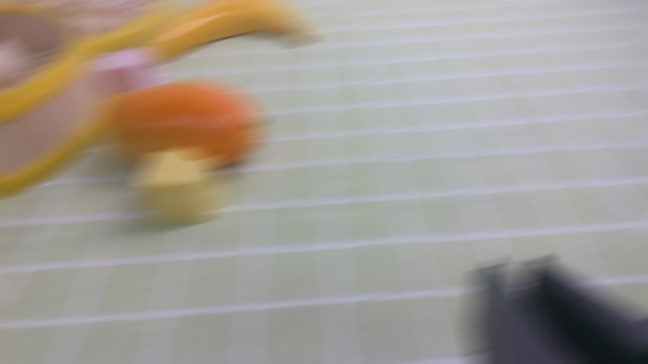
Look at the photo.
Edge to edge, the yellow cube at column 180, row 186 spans 5 cm.
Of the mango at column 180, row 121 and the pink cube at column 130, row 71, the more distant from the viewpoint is the pink cube.
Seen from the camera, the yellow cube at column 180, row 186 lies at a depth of 29 cm.
